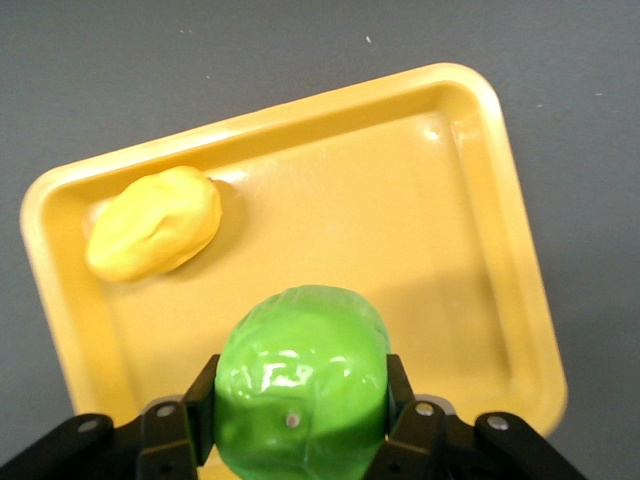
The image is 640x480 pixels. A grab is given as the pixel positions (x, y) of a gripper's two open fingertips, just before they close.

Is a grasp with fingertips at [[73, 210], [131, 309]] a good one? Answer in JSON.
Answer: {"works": false, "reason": "slips"}

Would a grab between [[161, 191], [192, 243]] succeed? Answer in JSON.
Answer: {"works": false, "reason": "too_narrow"}

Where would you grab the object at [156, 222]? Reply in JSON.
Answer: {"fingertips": [[134, 172], [194, 275]]}

